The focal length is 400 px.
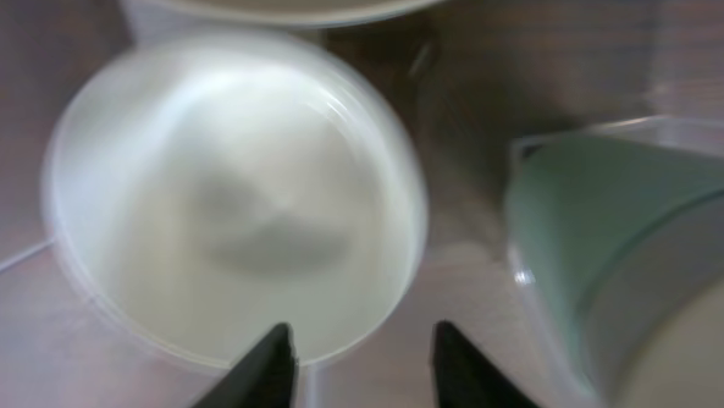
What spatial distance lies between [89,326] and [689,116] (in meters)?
0.31

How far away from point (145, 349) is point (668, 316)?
24.0cm

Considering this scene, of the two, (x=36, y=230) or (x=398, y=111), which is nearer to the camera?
(x=398, y=111)

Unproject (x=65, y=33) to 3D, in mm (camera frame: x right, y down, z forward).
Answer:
(-119, -68, 158)

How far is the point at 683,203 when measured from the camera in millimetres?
85

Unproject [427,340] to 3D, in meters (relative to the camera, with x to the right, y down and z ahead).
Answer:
(0.036, 0.075, 0.218)

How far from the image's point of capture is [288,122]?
170mm

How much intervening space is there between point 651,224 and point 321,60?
125 mm

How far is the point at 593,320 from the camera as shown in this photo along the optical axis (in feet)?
0.30

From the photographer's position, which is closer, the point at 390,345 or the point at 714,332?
the point at 714,332

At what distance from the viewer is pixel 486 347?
0.22 m

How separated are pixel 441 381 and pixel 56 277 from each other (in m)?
0.21

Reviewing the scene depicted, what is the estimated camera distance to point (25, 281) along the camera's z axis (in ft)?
0.67

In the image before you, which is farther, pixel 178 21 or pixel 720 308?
pixel 178 21

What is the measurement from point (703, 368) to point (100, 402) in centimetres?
28.9

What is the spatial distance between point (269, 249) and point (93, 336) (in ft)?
0.41

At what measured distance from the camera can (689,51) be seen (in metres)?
0.16

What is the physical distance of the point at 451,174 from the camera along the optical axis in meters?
0.18

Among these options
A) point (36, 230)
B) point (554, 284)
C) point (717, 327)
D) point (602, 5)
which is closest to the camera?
point (717, 327)

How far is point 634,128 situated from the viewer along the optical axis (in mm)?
172

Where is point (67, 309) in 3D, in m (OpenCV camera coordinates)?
(-0.157, 0.056, 0.211)

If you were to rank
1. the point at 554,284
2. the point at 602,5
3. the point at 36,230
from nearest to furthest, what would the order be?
the point at 554,284
the point at 602,5
the point at 36,230

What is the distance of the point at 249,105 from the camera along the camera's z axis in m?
0.17
